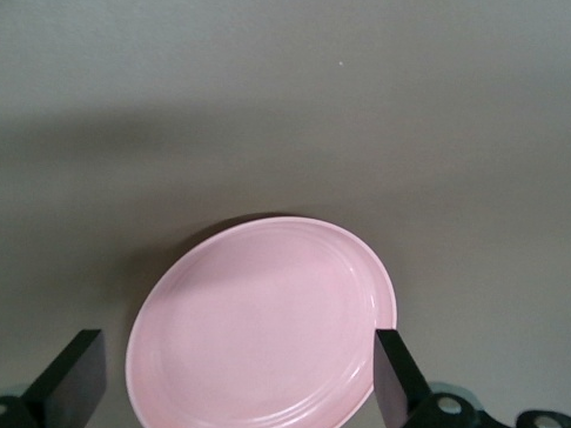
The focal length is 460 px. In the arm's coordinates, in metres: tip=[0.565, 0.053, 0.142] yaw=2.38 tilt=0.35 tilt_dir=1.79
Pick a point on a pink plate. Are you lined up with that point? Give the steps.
Pink plate: at (250, 347)
Spot straight below the gripper: (187, 202)
Offset right in the picture ≈ 0.038 m
Offset up in the picture ≈ -0.118 m
Picture right, in the arm's axes = (cos(yaw), sin(yaw)) = (cos(2.38), sin(2.38)) = (-0.724, 0.690)
Picture up, in the arm's axes = (-sin(yaw), cos(yaw)) = (-0.690, -0.724)
Move = offset right * picture right + offset up * picture up = 0.038 * (-0.724, 0.690) + (-0.118) * (-0.690, -0.724) = (0.054, 0.112) m
Target = tip + move = (0.565, 0.053) + (0.054, 0.112) = (0.619, 0.165) m
Distance to move = sqrt(0.054^2 + 0.112^2) = 0.124 m
Lined up (within 0.02 m)? 0.124 >= 0.02, so no
